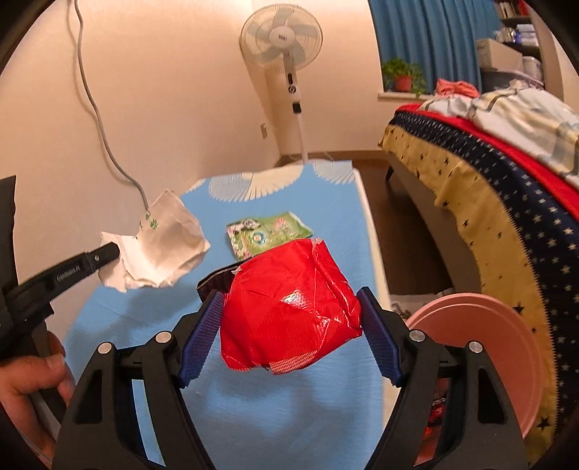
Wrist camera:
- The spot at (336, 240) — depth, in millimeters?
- about 311 mm
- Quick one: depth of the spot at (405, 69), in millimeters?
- about 1132 mm
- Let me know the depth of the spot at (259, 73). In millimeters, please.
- about 1120 mm
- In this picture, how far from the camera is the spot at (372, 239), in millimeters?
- about 296 mm
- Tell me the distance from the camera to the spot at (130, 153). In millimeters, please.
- about 372 mm
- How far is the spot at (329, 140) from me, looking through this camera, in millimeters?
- about 1430 mm
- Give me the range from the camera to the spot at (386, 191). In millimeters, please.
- about 1123 mm
